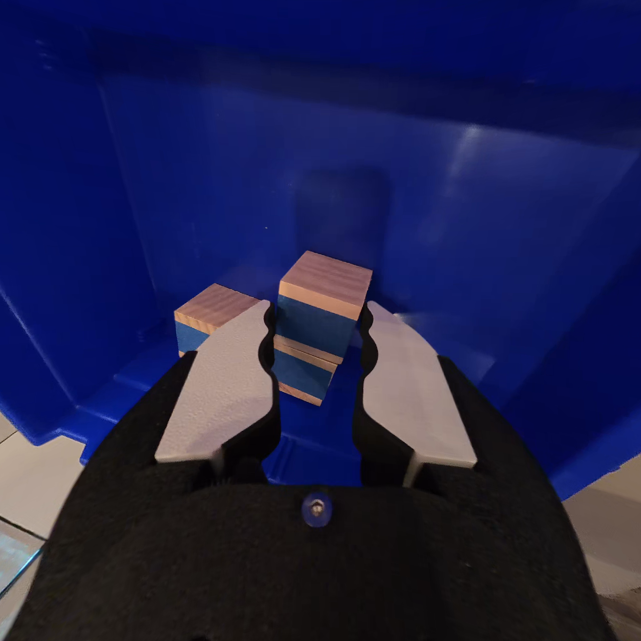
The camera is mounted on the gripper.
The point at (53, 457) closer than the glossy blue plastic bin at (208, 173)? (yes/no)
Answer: No
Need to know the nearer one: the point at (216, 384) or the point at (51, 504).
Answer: The point at (216, 384)
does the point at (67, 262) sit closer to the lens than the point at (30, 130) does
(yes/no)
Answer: No
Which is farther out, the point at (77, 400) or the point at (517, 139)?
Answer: The point at (77, 400)
